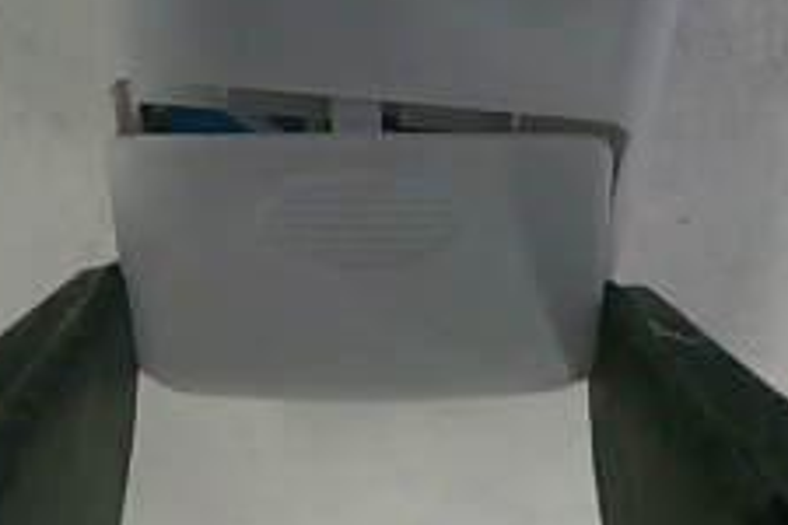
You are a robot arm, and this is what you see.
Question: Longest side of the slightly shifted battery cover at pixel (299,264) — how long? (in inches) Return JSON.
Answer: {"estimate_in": 1.8}

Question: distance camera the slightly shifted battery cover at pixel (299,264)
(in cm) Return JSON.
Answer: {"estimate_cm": 13.4}

